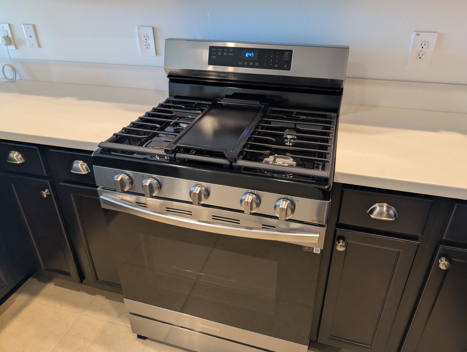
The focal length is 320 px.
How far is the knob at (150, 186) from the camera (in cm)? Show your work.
Opposite edges: (150, 177), (150, 196)
Real span ~ 5.9 cm
Apparent span = 196 - 177 = 19 px
Depth = focal length * real span / apparent span = 320 * 5.9 / 19 = 99.4 cm
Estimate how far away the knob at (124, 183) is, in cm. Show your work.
Opposite edges: (123, 173), (123, 191)
Real span ~ 5.9 cm
Apparent span = 191 - 173 = 18 px
Depth = focal length * real span / apparent span = 320 * 5.9 / 18 = 104.9 cm
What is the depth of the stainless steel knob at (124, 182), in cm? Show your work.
Opposite edges: (122, 173), (122, 191)
Real span ~ 5.9 cm
Apparent span = 191 - 173 = 18 px
Depth = focal length * real span / apparent span = 320 * 5.9 / 18 = 104.9 cm
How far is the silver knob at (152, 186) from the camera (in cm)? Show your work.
Opposite edges: (149, 177), (149, 196)
Real span ~ 6.0 cm
Apparent span = 196 - 177 = 19 px
Depth = focal length * real span / apparent span = 320 * 6.0 / 19 = 101.1 cm
